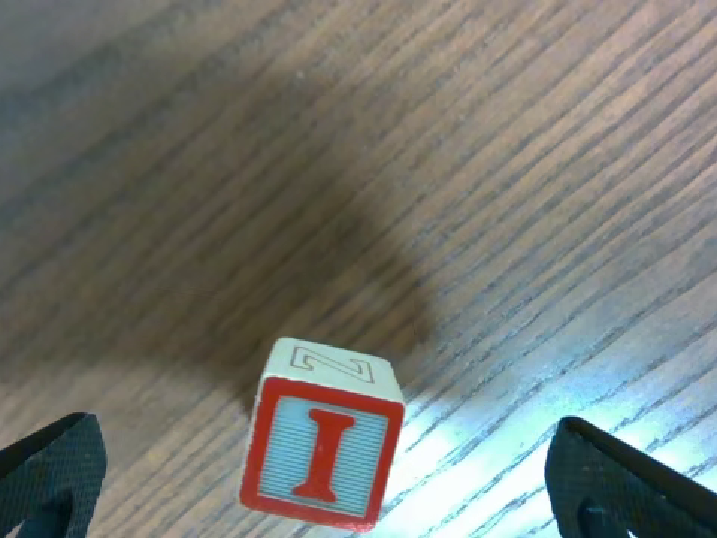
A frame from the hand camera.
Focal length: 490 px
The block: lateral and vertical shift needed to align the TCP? 0.2 centimeters right, 0.5 centimeters up.
